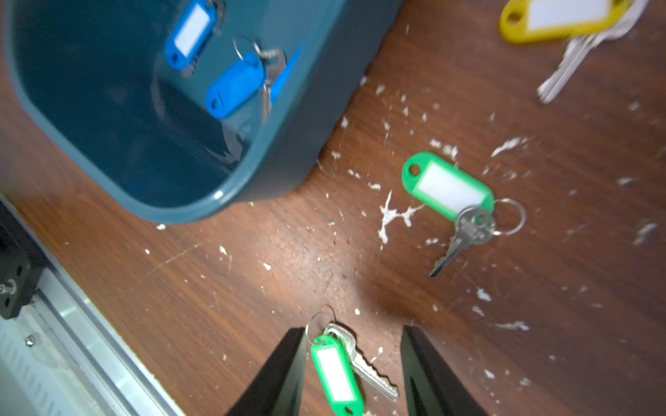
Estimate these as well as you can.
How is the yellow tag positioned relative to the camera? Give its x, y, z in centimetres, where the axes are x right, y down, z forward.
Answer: (8.8, -8.3, 10.9)
